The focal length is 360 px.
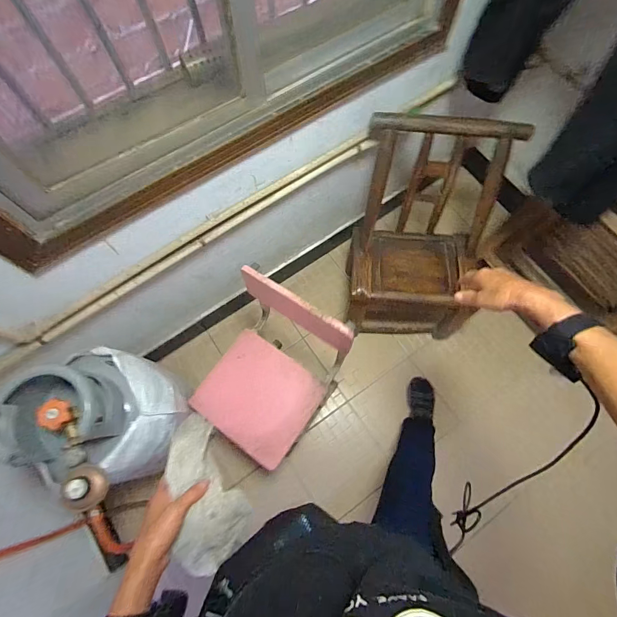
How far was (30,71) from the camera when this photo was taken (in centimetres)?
119.4

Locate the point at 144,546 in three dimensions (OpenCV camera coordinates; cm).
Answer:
(-19.7, 28.7, 44.4)

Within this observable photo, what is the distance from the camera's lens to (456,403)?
1491mm

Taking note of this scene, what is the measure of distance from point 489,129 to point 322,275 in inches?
33.92

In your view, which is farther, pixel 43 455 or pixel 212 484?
pixel 43 455

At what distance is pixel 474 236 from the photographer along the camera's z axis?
1.18 m

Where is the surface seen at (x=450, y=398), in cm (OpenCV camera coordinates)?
(58.8, 37.1, 150.2)

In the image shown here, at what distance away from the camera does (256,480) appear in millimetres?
1353

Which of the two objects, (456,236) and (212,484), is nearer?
(212,484)

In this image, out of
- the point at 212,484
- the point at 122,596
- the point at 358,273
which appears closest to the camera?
the point at 122,596

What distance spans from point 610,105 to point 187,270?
1.14 metres

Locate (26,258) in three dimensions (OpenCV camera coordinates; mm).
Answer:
(-533, -95, 693)

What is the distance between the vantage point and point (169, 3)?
125.4cm

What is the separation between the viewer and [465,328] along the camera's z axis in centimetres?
149.1

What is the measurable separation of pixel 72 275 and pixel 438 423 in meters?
1.48

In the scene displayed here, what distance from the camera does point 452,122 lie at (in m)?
0.98

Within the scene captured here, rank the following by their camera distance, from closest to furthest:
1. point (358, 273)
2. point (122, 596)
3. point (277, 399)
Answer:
1. point (122, 596)
2. point (277, 399)
3. point (358, 273)

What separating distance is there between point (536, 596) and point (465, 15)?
5.458 ft

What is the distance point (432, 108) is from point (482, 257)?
25.03 inches

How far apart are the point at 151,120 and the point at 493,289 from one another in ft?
2.83

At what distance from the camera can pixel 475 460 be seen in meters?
1.42

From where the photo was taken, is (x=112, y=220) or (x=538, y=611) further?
(x=538, y=611)

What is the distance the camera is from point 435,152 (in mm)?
1053
